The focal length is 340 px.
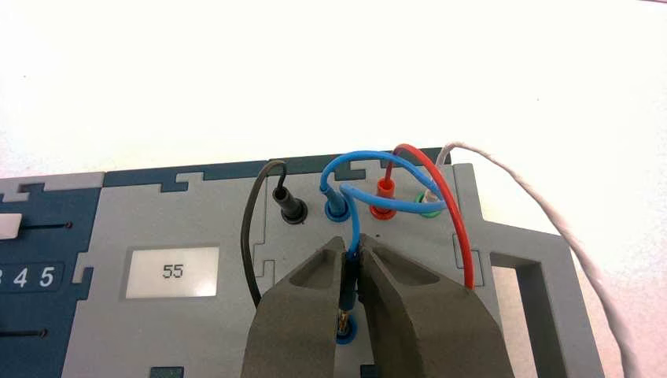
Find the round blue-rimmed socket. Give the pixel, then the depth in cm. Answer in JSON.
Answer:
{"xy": [346, 329], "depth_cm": 15.2}

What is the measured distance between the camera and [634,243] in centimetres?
23.4

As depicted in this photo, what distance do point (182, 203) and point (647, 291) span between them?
0.30 m

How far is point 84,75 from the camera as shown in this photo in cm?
34.1

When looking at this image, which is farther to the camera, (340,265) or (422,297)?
(340,265)

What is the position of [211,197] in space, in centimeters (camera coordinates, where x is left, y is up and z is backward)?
(6.6, -0.6, -18.5)

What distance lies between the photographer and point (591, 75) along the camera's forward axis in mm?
281

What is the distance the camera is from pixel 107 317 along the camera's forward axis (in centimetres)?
16.9

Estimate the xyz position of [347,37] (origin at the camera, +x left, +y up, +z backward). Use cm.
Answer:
(-1.5, 14.4, -32.1)

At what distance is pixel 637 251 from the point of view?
23.2 cm

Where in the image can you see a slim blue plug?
[348,287]

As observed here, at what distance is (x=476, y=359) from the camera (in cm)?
7.0

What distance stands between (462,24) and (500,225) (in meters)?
0.23

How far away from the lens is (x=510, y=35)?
30.3 centimetres

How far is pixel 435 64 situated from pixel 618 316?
232 mm

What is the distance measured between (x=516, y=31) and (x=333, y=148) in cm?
20.2

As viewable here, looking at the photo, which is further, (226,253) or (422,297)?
(226,253)

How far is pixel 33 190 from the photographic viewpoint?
0.20 meters

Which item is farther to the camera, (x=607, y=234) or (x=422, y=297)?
(x=607, y=234)
